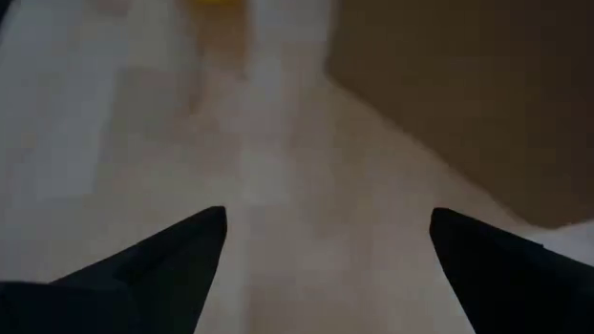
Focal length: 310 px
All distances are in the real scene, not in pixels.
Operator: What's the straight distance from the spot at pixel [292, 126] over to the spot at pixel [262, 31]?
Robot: Approximately 0.132 m.
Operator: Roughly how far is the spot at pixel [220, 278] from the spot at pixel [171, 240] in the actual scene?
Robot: Approximately 0.174 m.
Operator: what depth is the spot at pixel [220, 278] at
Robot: Approximately 0.235 m.
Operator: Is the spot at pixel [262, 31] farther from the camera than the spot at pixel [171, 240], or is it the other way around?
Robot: The spot at pixel [262, 31].
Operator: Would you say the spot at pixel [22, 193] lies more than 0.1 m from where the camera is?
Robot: Yep.
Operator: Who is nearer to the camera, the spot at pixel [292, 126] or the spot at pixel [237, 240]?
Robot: The spot at pixel [237, 240].
